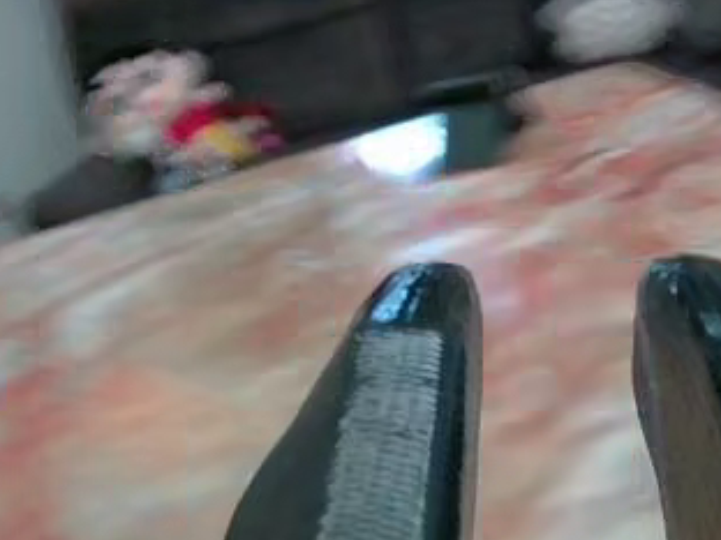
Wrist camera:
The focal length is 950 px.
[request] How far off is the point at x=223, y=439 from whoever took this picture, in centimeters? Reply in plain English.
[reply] The point at x=223, y=439 sits 44.0 cm from the camera.
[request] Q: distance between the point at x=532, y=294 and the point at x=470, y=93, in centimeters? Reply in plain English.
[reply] The estimated distance from the point at x=470, y=93 to the point at x=532, y=294 is 32.1 cm.
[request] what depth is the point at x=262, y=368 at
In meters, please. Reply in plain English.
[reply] The camera is separated from the point at x=262, y=368 by 0.496 m.
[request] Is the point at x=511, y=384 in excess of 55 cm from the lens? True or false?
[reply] False.
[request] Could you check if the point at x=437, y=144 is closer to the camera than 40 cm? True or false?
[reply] False.
